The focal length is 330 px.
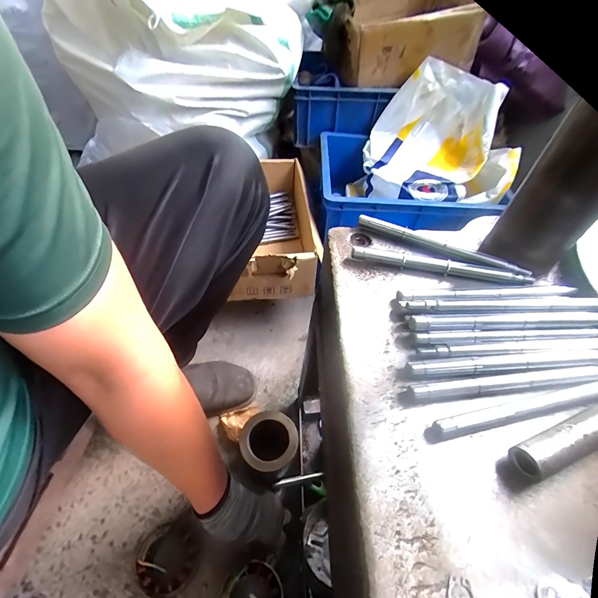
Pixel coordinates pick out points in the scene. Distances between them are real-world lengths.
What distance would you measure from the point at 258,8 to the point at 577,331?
0.841 meters

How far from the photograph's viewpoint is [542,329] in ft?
0.848

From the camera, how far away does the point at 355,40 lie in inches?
28.18

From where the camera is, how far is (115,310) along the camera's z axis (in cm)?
27.9

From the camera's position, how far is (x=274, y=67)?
70.7cm

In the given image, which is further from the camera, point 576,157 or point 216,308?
point 216,308

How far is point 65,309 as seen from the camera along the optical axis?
0.232 meters

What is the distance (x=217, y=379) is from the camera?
0.646 meters

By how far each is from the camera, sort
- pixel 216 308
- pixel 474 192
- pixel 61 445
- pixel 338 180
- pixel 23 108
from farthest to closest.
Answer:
1. pixel 338 180
2. pixel 474 192
3. pixel 216 308
4. pixel 61 445
5. pixel 23 108

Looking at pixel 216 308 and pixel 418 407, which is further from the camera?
pixel 216 308

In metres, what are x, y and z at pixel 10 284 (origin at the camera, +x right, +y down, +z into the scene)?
(-0.174, -0.009, 0.200)

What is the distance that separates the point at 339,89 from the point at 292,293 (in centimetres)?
47.1

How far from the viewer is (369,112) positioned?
0.784 meters

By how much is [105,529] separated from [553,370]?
0.652m

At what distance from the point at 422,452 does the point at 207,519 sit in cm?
36.2

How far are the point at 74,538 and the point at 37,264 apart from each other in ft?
1.764

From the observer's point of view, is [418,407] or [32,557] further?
[32,557]

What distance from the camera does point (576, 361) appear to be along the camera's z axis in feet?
0.808

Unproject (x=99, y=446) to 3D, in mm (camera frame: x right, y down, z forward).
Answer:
(-360, 267, 599)

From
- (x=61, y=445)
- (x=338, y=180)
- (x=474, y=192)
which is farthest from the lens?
(x=338, y=180)

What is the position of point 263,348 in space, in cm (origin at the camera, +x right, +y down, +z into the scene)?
(-8.0, 11.2, 75.2)

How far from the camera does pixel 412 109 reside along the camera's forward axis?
0.753 metres

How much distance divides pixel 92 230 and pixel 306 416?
0.518 m
